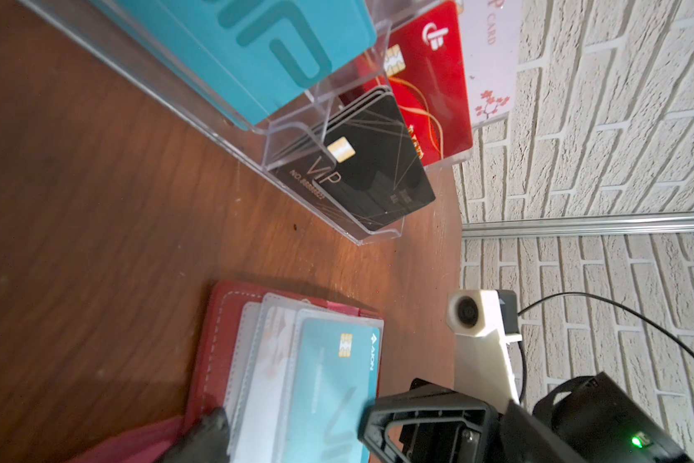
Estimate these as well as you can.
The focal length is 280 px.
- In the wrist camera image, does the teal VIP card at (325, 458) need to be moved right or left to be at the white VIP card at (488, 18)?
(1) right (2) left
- (1)
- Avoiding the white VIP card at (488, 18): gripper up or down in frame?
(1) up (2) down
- (2)
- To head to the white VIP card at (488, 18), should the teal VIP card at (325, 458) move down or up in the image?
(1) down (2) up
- (2)
